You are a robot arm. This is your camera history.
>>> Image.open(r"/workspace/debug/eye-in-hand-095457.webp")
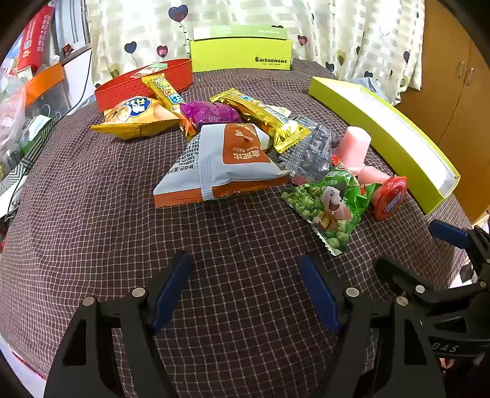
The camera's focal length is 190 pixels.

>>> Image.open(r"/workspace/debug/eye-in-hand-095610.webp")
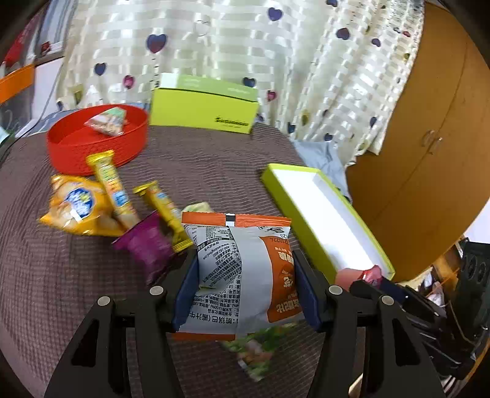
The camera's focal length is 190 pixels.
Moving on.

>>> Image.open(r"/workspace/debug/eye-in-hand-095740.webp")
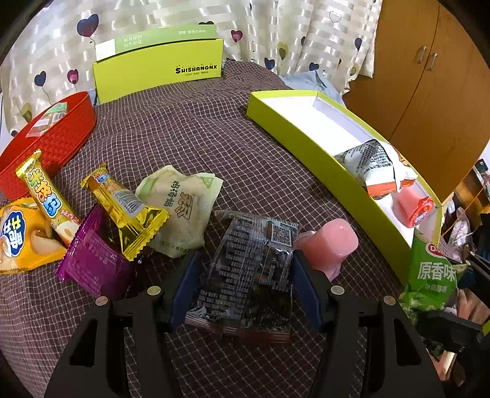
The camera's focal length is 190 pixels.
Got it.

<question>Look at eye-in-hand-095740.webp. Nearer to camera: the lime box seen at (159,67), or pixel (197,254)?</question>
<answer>Pixel (197,254) is nearer.</answer>
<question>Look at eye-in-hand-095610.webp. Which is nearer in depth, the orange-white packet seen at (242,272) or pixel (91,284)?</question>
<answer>It looks like the orange-white packet seen at (242,272) is nearer.</answer>
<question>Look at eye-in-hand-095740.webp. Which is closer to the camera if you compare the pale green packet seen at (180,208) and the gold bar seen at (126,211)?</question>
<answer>The gold bar is closer.</answer>
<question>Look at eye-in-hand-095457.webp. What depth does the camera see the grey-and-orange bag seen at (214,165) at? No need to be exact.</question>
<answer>The grey-and-orange bag seen at (214,165) sits about 10 centimeters away.</answer>
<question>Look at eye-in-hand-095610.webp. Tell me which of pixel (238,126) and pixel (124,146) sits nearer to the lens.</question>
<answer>Closer: pixel (124,146)</answer>
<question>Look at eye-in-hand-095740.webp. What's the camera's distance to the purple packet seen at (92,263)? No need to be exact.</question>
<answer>Roughly 8 centimeters from the viewpoint.</answer>
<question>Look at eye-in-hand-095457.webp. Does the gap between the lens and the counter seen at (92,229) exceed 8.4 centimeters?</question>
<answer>Yes</answer>
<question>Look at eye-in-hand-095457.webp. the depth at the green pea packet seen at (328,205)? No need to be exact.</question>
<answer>12 centimeters or so.</answer>
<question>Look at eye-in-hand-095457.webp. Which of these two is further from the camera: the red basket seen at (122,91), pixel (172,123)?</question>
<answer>The red basket seen at (122,91), it's more distant.</answer>
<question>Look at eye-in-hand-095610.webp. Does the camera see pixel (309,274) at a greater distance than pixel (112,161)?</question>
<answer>No</answer>
